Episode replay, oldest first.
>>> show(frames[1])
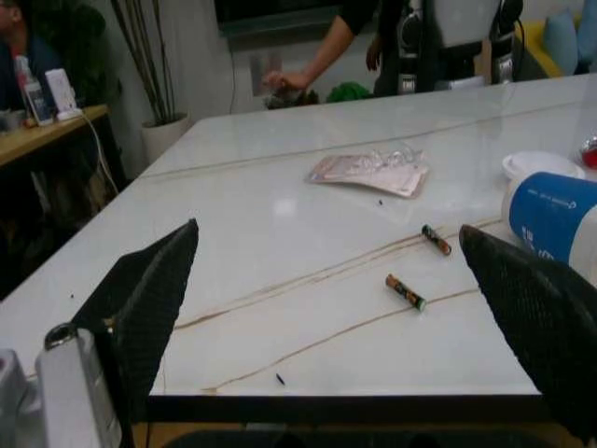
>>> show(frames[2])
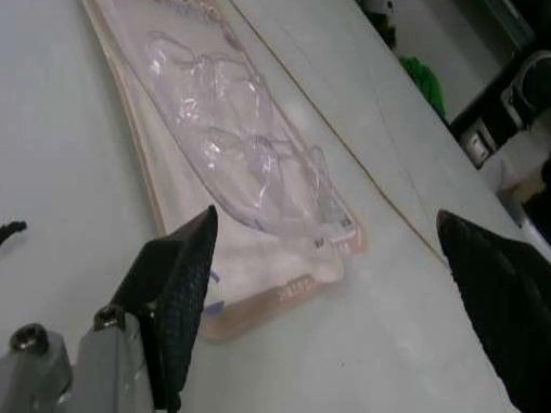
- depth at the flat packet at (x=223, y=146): 17.9 cm
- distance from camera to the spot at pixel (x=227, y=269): 14.8 cm
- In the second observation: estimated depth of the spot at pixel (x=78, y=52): 15.7 cm
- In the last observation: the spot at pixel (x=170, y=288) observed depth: 8.9 cm
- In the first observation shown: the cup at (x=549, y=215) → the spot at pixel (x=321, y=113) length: 62.5 cm
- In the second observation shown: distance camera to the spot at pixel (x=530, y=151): 180.7 cm
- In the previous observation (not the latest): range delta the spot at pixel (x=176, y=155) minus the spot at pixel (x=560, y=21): -114.4 cm
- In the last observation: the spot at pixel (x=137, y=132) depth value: 14.9 cm
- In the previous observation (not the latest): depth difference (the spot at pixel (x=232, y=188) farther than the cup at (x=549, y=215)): 25.9 cm
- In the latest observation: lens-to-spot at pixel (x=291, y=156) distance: 21.0 cm
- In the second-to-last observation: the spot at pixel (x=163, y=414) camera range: 23.7 cm
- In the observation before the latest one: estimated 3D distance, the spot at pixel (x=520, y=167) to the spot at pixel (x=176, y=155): 65.2 cm
